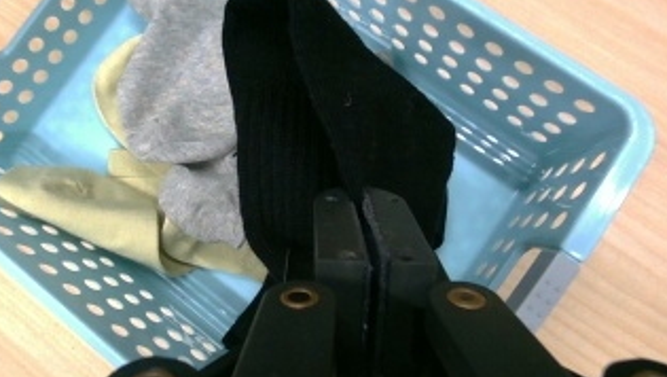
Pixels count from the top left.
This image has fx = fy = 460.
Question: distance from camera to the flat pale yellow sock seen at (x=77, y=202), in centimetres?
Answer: roughly 22.8 centimetres

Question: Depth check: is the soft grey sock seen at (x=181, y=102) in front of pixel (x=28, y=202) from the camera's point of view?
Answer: no

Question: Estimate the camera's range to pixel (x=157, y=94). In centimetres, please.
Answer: roughly 25.7 centimetres

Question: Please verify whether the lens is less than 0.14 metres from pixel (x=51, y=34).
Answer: no

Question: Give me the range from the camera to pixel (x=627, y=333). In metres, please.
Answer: roughly 0.253 metres

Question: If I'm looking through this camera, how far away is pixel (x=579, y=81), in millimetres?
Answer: roughly 189 millimetres

